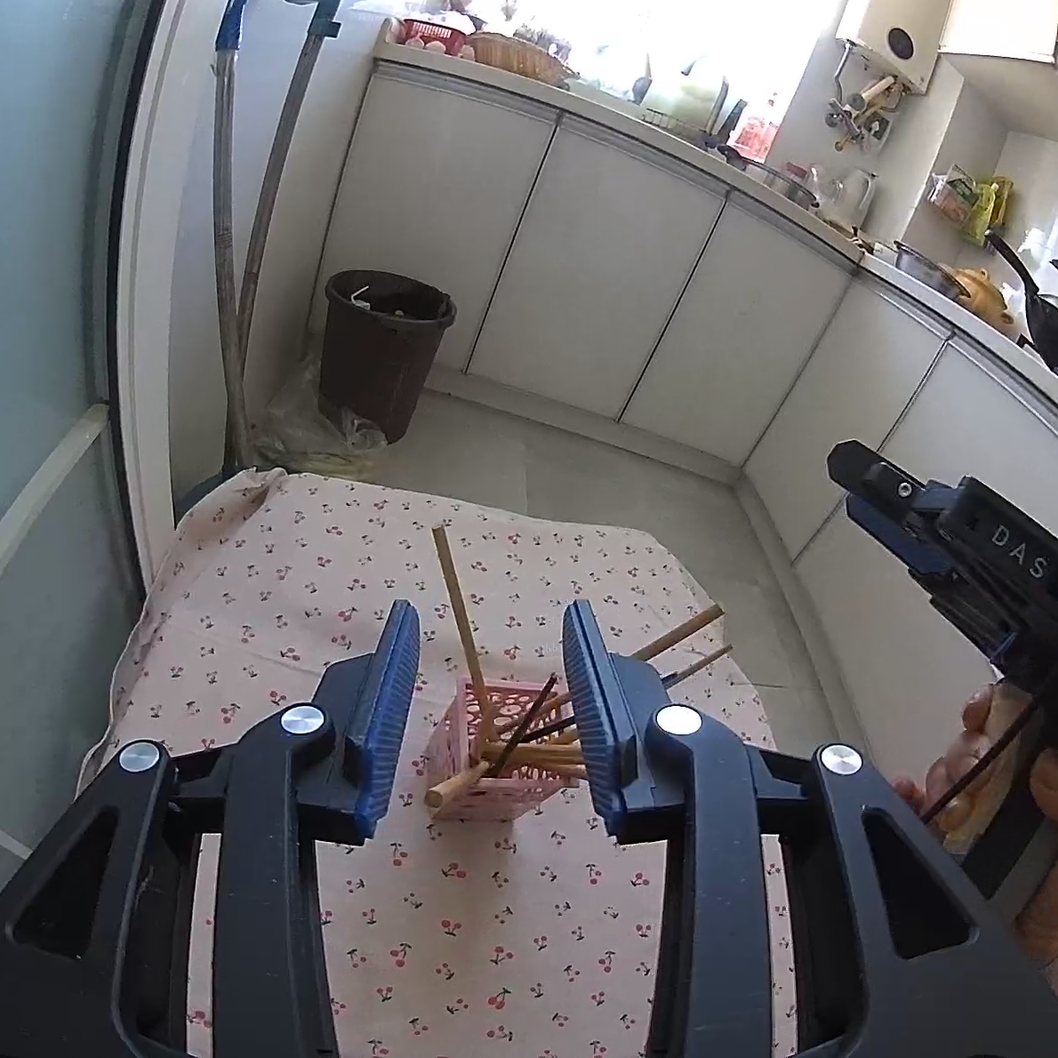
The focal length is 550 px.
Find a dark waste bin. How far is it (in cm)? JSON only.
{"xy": [378, 353], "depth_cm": 96.5}
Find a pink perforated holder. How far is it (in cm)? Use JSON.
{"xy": [496, 798], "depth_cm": 31.4}
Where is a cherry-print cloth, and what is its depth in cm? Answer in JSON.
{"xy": [511, 939], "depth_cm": 28.6}
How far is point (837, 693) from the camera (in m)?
0.896
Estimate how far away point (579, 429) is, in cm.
139.7
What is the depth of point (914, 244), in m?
1.182
